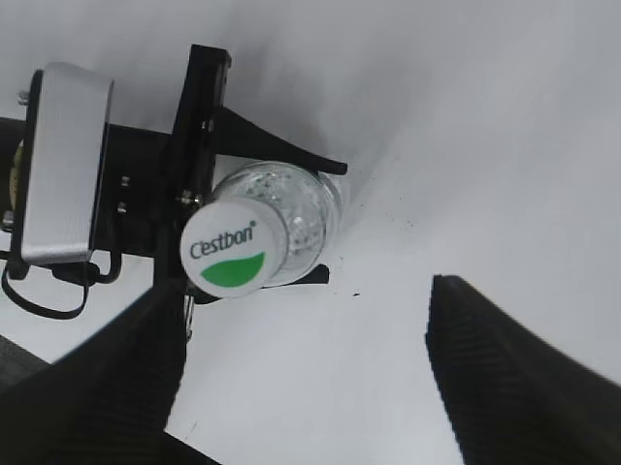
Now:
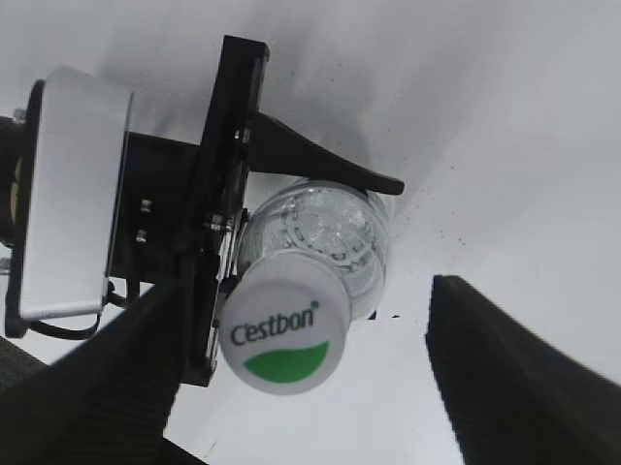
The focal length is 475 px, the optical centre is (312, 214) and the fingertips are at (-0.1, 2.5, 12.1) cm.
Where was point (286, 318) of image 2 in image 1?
[232, 235]
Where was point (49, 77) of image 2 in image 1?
[47, 67]
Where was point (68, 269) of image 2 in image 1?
[61, 216]
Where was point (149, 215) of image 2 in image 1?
[129, 190]
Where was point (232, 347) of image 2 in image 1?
[191, 260]
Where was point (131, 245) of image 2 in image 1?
[113, 216]
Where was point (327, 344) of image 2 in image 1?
[263, 254]
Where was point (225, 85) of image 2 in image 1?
[193, 85]
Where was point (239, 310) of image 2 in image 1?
[195, 231]
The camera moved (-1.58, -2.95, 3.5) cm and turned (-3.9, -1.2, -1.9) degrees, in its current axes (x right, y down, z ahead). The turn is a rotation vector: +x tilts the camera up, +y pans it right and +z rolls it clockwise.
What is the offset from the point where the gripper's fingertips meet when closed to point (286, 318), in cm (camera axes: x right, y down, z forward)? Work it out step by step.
In image 1: (232, 235)
Lens distortion: small
Corrected for the turn = (232, 235) rotated by (3.9, 1.2, 1.9) degrees = (242, 200)
Shift in y = 200 − 318 = -118 px
Pixels from centre = 200 − 214 = -14 px
Depth = (focal length × move down − pixels from centre × move ahead) ÷ shift = (475 × (-2.95) − (-14) × 3.5) ÷ (-118) = (-1401.25 − (-49)) ÷ (-118) = -1352.25 ÷ (-118) = 11.5 cm
Right of the camera = (x − centre x) × depth ÷ focal length = (286 − 312) × 11.5 ÷ 475 = -0.6 cm
Down from the camera = (y − centre y) × depth ÷ focal length = (318 − 214) × 11.5 ÷ 475 = 2.5 cm
From the fingertips = (right, down, depth) − fingertips = (-0.6, 2.5, 11.5) − (-0.1, 2.5, 12.1) = (-0.5, 0.0, -0.6) cm
Between the fingers? yes
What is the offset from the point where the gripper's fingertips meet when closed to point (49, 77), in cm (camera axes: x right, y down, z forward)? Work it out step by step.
In image 1: (47, 67)
Lens distortion: small
Corrected for the turn = (47, 67) rotated by (3.9, 1.2, 1.9) degrees = (59, 24)
Shift in y = 24 − 77 = -53 px
Pixels from centre = 24 − 214 = -190 px
Depth = (focal length × move down − pixels from centre × move ahead) ÷ shift = (475 × (-2.95) − (-190) × 3.5) ÷ (-53) = (-1401.25 − (-665)) ÷ (-53) = -736.25 ÷ (-53) = 13.9 cm
Right of the camera = (x − centre x) × depth ÷ focal length = (49 − 312) × 13.9 ÷ 475 = -7.7 cm
Down from the camera = (y − centre y) × depth ÷ focal length = (77 − 214) × 13.9 ÷ 475 = -4.0 cm
From the fingertips = (right, down, depth) − fingertips = (-7.7, -4.0, 13.9) − (-0.1, 2.5, 12.1) = (-7.6, -6.5, 1.8) cm
Between the fingers? no
